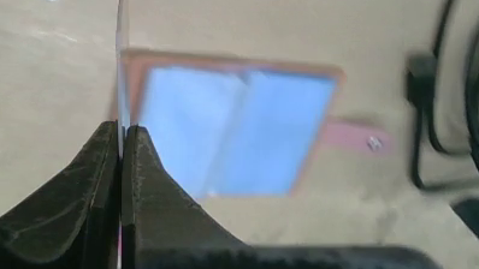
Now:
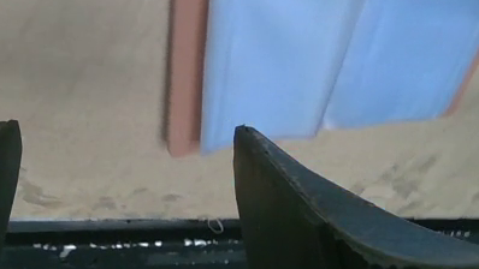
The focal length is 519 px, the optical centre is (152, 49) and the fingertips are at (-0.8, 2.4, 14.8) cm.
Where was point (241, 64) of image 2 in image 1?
[161, 136]
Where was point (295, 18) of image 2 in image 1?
[199, 108]
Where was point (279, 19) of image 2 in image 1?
[189, 107]
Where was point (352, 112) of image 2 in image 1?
[230, 183]
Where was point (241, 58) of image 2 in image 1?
[162, 132]
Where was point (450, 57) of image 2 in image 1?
[293, 149]
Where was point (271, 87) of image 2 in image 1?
[179, 156]
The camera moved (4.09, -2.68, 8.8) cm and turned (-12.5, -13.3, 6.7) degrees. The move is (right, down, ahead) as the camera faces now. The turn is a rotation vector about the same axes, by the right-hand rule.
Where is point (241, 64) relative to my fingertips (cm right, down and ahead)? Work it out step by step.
In image 1: (161, 136)
Lens distortion: small
Corrected for the turn = (161, 136) rotated by (12.5, 13.3, -6.7) degrees = (287, 14)
Parallax in y = 14 - 64 = -50 px
Pixels from centre = 14 - 49 = -35 px
Depth = (focal length * move down - pixels from centre * move ahead) / parallax = (519 * (-2.68) - (-35) * 8.8) / (-50) = (-1390.92 - (-308)) / (-50) = -1082.92 / (-50) = 21.7 cm
Right of the camera = (x - centre x) * depth / focal length = (241 - 152) * 21.7 / 519 = 3.7 cm
Down from the camera = (y - centre y) * depth / focal length = (64 - 49) * 21.7 / 519 = 0.6 cm
Offset = (right, down, depth) - fingertips = (3.7, 0.6, 21.7) - (-0.8, 2.4, 14.8) = (4.5, -1.8, 6.9) cm
Is that point where the fingertips would close? no
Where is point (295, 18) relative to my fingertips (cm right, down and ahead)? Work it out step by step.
In image 1: (199, 108)
Lens distortion: small
Corrected for the turn = (199, 108) rotated by (12.5, 13.3, -6.7) degrees = (326, -19)
Parallax in y = -19 - 18 = -37 px
Pixels from centre = -19 - 49 = -68 px
Depth = (focal length * move down - pixels from centre * move ahead) / parallax = (519 * (-2.68) - (-68) * 8.8) / (-37) = (-1390.92 - (-598.4)) / (-37) = -792.52 / (-37) = 21.4 cm
Right of the camera = (x - centre x) * depth / focal length = (295 - 152) * 21.4 / 519 = 5.9 cm
Down from the camera = (y - centre y) * depth / focal length = (18 - 49) * 21.4 / 519 = -1.3 cm
Offset = (right, down, depth) - fingertips = (5.9, -1.3, 21.4) - (-0.8, 2.4, 14.8) = (6.7, -3.7, 6.6) cm
Is that point where the fingertips would close? no
